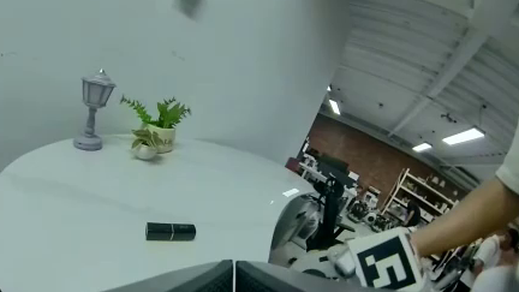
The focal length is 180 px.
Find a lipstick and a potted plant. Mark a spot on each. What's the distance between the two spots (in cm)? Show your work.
Lipstick: pixel (171, 231), depth ≈ 24.9 cm
Potted plant: pixel (156, 129), depth ≈ 50.1 cm
Difference across the image ≈ 25.4 cm
Depth difference = 50.1 - 24.9 = 25.2 cm
Total distance = √(difference across the image² + depth difference²) = √(25.4² + 25.2²) = 35.8 cm
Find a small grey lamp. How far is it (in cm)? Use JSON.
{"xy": [97, 91], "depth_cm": 33.3}
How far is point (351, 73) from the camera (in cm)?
301.6
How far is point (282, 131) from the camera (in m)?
1.603
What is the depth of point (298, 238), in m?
2.451
